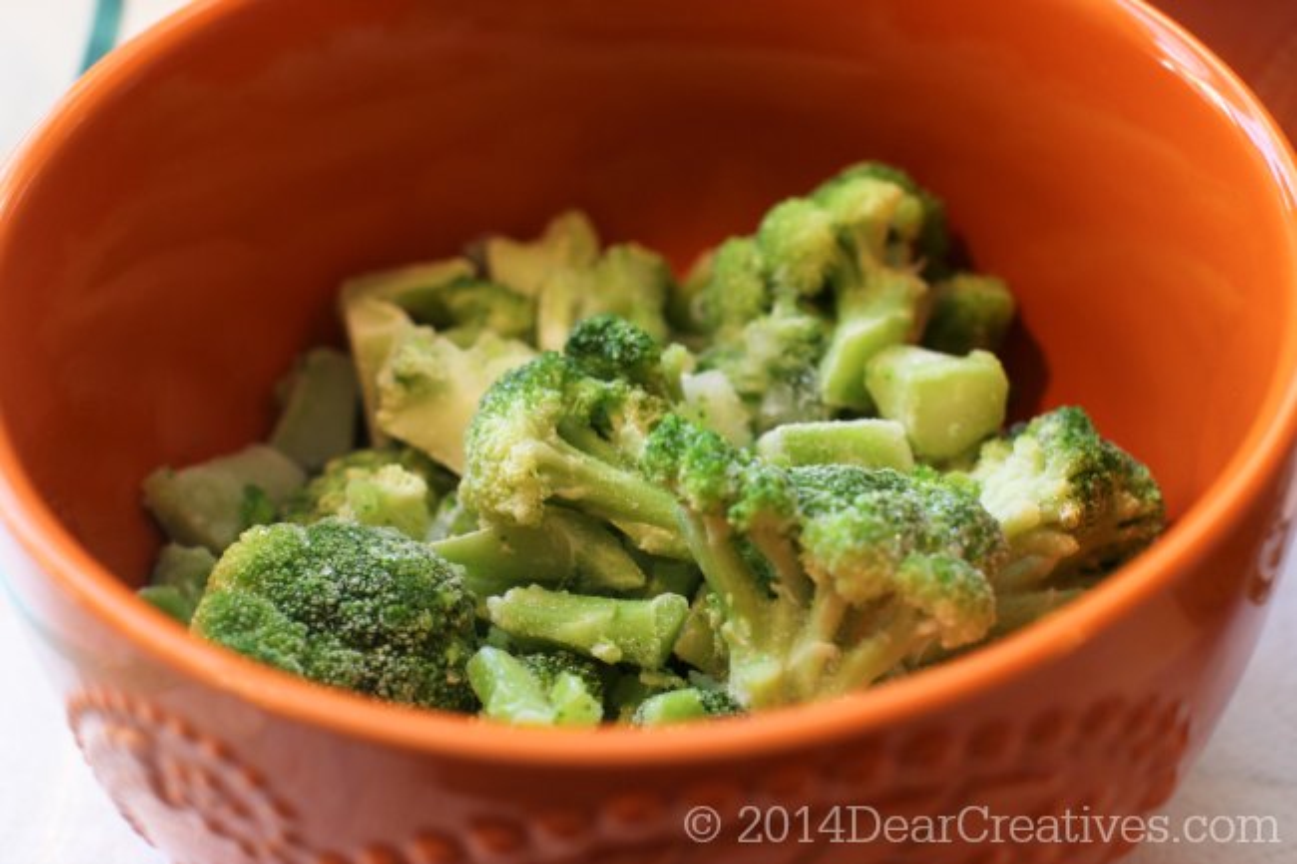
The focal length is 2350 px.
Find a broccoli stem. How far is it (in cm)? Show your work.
Location: (543, 555)
Opposite edges: (432, 547), (633, 559)
Size in pixels = √((633 - 432)² + (559 - 547)²) = 201 px
True size ≈ 2.8 cm
Distance from the camera = focal length · true size / size in pixels = 2350 · 2.8 / 201 = 32.7 cm
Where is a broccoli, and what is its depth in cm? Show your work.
Location: (827, 563)
Opposite edges: (647, 471), (990, 615)
Size in pixels = √((990 - 647)² + (615 - 471)²) = 372 px
True size ≈ 4.7 cm
Distance from the camera = focal length · true size / size in pixels = 2350 · 4.7 / 372 = 29.7 cm
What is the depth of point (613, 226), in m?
0.423
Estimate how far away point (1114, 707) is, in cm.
27.6
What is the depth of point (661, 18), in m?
0.394
